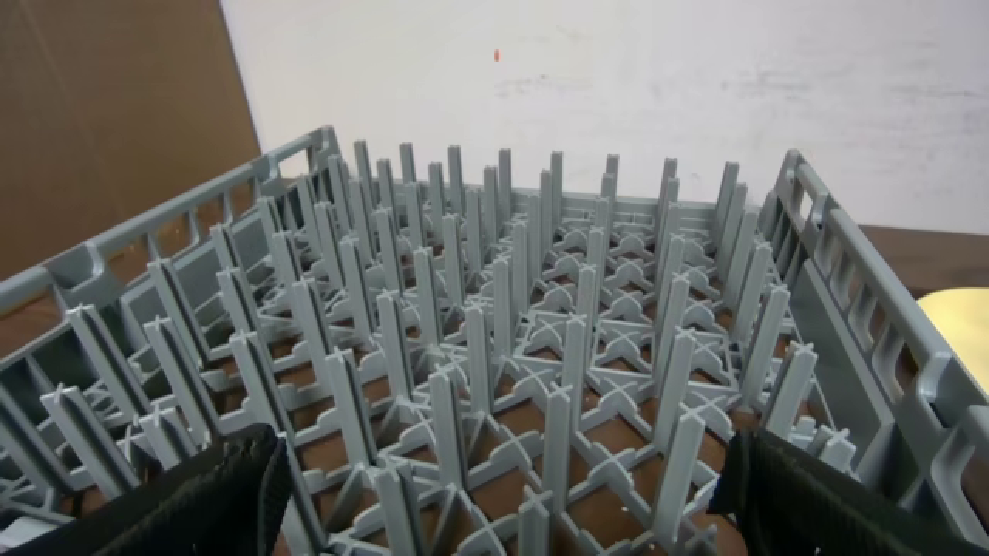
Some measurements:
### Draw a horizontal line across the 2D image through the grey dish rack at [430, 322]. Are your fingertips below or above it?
below

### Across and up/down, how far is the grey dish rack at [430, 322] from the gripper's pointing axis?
left by 4.7cm / down by 10.8cm

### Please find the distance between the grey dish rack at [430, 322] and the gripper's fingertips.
roughly 25.8cm

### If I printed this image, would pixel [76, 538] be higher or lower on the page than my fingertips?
lower

